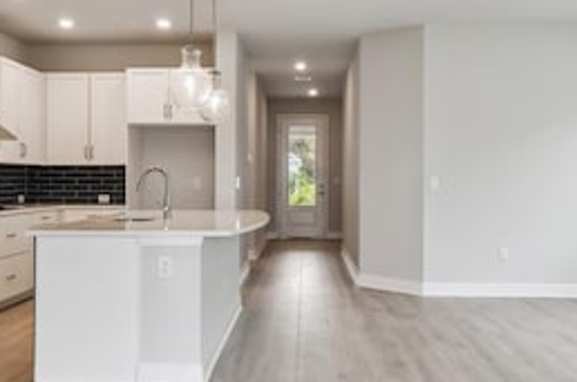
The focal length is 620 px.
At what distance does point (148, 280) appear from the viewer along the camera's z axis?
3449 mm

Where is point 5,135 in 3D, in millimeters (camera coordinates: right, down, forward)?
(-2654, -532, 5818)

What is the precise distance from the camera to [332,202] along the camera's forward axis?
12.2 m

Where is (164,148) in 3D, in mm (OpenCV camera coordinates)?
(-1435, -500, 7170)

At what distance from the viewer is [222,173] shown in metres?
6.47

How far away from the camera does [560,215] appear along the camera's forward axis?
6.09m

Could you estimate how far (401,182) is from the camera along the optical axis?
6406mm

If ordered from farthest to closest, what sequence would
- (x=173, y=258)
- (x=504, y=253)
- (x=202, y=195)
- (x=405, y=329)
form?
(x=202, y=195) → (x=504, y=253) → (x=405, y=329) → (x=173, y=258)

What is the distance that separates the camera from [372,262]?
672 centimetres

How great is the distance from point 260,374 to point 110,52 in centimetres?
469

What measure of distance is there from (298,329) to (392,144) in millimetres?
2466

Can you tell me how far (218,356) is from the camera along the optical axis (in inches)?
160

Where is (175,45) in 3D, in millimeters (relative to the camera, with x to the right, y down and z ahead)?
(-1314, -1702, 7173)

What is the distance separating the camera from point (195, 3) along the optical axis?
5.40 meters

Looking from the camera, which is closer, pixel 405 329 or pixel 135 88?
pixel 405 329

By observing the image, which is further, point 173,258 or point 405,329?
point 405,329

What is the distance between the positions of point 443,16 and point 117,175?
3.87m

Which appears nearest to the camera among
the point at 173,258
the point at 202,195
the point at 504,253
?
the point at 173,258

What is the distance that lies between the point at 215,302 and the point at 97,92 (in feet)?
11.6

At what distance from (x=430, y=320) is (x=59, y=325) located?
9.72 feet

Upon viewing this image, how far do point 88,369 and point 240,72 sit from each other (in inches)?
164

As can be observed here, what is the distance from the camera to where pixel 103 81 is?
662 centimetres
